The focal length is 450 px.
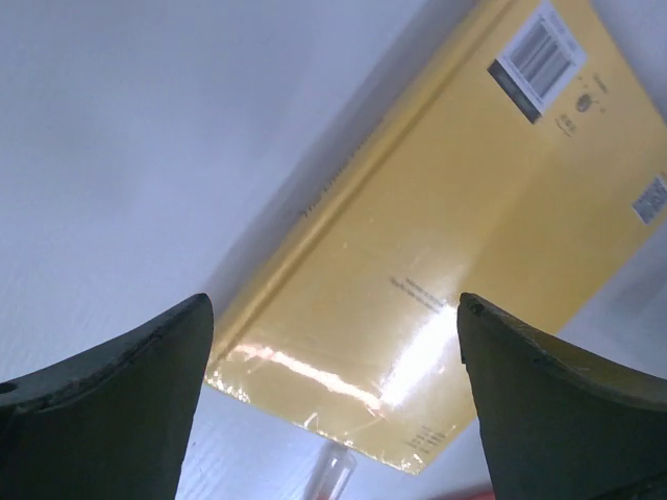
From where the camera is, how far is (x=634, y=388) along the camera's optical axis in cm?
7.0

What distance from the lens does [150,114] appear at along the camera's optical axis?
16.0 cm

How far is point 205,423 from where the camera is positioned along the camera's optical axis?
0.714 feet

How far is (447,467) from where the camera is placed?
0.276 m

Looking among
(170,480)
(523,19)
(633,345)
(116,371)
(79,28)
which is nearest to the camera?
(116,371)

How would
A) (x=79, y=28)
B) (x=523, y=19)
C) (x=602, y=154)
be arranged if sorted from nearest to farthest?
(x=79, y=28)
(x=523, y=19)
(x=602, y=154)

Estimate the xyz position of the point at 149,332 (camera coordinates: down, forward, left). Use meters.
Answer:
(0.020, 0.108, 0.044)

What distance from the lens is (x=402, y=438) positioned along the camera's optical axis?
238mm

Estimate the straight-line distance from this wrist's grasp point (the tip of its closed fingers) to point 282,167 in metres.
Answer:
0.062

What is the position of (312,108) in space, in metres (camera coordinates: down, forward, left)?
(-0.054, 0.173, 0.008)

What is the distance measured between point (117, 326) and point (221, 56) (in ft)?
0.383

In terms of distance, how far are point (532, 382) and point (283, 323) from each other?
0.386 feet

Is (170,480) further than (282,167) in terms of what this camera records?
No

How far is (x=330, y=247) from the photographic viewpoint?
0.601 feet

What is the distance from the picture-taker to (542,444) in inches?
3.43

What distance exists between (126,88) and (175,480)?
12.7cm

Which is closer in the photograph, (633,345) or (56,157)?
(56,157)

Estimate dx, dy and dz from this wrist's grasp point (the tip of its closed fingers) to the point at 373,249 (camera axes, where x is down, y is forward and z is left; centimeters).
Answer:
(-1.9, 3.9, -1.7)

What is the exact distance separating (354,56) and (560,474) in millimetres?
148

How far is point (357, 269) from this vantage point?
7.48 inches

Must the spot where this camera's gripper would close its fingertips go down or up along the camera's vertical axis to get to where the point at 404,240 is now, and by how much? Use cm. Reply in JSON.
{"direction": "up", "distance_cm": 2.3}

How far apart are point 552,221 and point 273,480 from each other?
19.7 cm

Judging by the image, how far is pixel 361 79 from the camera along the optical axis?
6.80 inches

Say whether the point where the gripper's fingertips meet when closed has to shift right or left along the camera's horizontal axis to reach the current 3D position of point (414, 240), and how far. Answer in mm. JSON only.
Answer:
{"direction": "right", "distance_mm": 34}

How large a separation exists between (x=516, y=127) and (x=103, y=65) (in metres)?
0.156

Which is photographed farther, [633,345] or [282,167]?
[633,345]

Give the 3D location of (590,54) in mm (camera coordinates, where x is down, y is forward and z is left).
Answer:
(-79, 179, -104)
